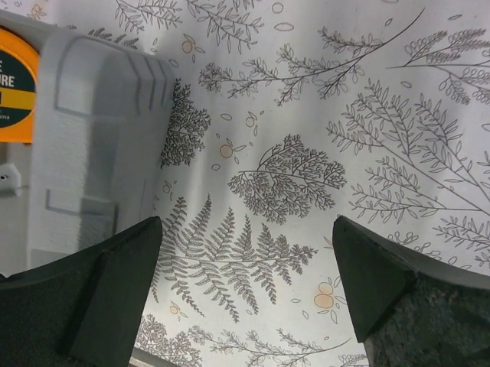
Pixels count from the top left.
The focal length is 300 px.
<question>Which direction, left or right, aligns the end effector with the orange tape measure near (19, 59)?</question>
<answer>Left.</answer>
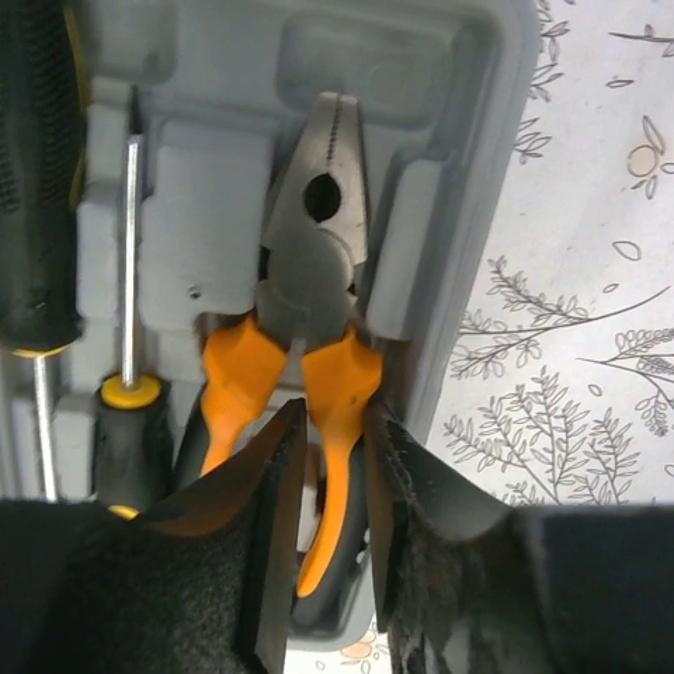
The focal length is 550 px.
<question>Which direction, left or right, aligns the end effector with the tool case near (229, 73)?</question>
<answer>Left.</answer>
